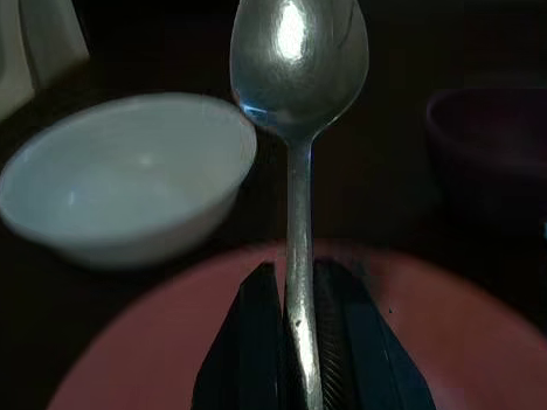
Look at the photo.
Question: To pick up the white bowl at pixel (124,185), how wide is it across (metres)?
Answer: Somewhere near 0.140 m.

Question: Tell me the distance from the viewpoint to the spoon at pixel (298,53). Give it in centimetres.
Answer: About 12.1 cm.

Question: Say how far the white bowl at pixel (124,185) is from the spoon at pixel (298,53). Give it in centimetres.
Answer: Estimated: 21.7 cm.

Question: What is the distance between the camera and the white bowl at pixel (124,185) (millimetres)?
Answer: Depth: 317 mm.

